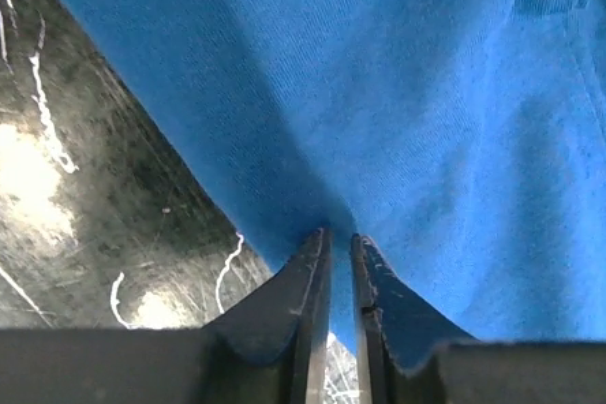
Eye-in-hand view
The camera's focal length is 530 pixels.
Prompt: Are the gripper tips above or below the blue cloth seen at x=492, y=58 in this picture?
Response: below

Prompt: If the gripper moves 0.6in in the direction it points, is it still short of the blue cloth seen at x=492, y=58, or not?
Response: yes

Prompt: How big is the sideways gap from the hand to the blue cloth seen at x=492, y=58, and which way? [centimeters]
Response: right: 3.9cm

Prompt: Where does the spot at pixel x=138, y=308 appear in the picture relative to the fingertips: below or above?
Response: below

